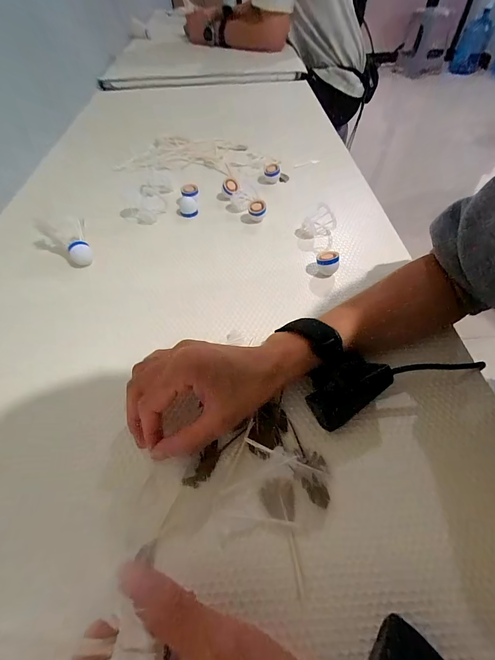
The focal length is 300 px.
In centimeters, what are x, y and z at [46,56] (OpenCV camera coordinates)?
(-65.3, -88.7, 96.6)

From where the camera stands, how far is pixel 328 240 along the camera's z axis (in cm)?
41.4

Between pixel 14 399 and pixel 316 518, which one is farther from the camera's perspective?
pixel 14 399

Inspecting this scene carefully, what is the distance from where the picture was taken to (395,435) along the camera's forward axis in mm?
248

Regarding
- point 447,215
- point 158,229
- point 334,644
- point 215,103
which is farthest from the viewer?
point 215,103

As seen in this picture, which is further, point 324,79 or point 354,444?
point 324,79

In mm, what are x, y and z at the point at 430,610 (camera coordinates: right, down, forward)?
(113, 174, 185)

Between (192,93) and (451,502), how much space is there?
110.7 centimetres

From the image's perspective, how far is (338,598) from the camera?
18.9 centimetres

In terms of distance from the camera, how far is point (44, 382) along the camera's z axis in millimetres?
298

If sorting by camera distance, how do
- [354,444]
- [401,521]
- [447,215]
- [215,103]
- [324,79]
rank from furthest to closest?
[324,79], [215,103], [447,215], [354,444], [401,521]

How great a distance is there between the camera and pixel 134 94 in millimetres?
882

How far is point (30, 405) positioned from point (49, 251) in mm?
236

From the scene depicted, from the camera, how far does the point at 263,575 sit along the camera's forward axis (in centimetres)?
19.7

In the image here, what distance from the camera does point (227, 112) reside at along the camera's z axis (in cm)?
97.3

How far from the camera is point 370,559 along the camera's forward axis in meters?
0.199

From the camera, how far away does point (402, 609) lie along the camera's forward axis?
18.6 centimetres

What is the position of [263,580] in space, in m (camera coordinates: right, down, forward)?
(0.011, 0.164, 0.195)

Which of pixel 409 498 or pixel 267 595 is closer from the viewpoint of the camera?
pixel 267 595

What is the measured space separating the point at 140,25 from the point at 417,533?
163.6 centimetres

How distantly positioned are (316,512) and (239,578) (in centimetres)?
6.6

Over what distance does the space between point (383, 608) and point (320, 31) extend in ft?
5.802

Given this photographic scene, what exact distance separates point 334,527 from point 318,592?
38 millimetres
